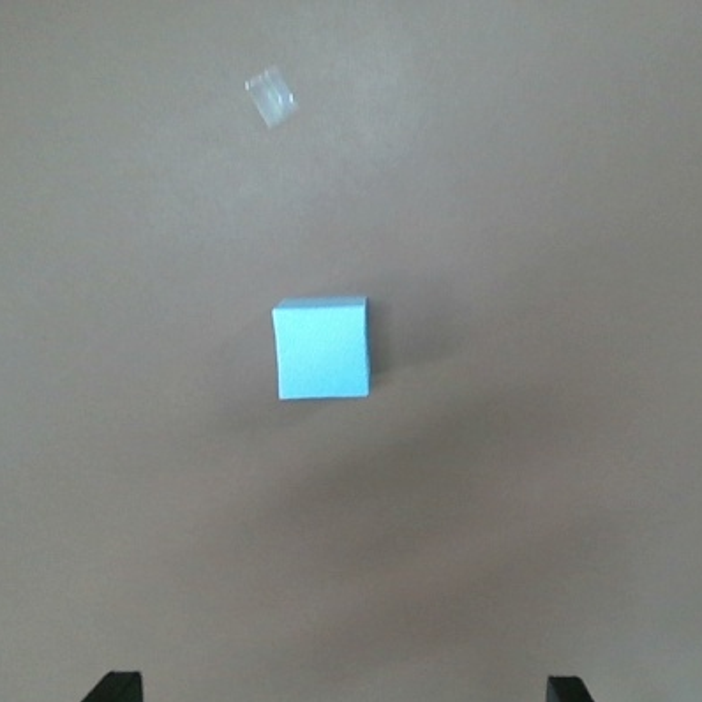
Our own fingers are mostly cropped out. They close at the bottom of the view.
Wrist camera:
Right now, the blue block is 31cm from the gripper tips.
